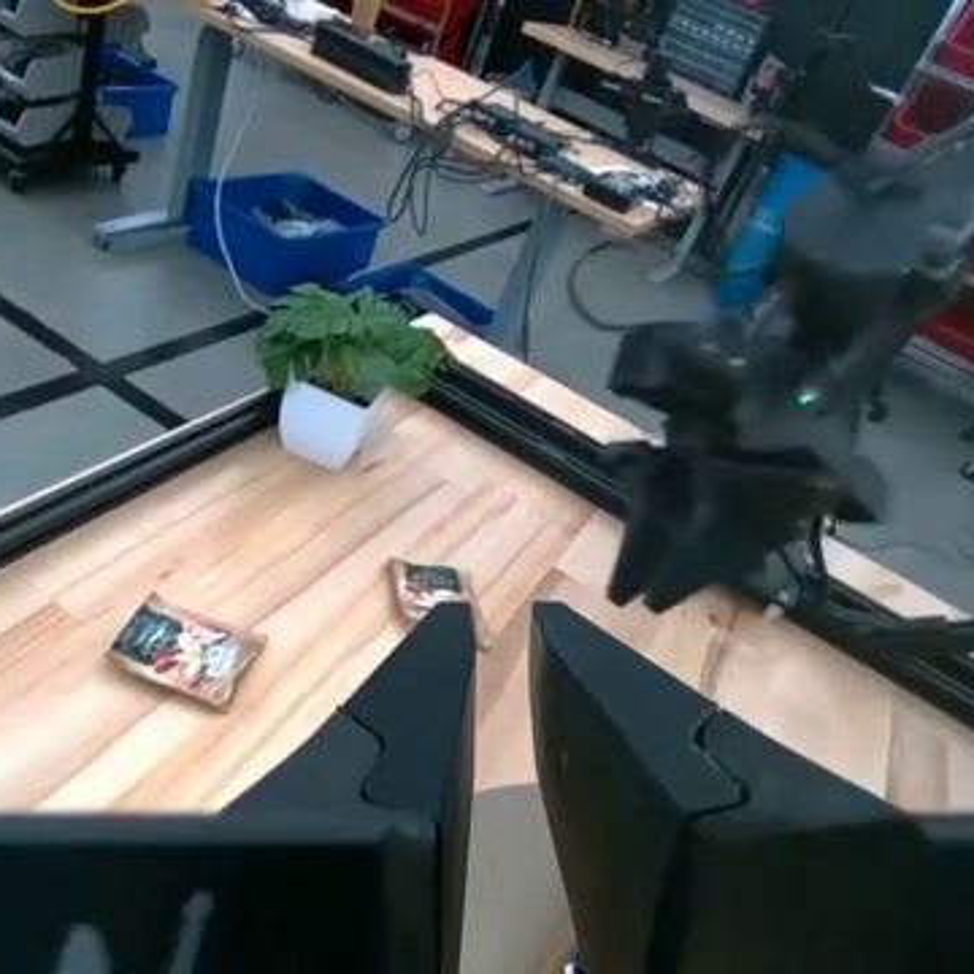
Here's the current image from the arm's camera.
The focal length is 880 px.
Any idea how wide the potted plant is?
Answer: 11.3cm
distance from camera to the potted plant?
Answer: 62.6cm
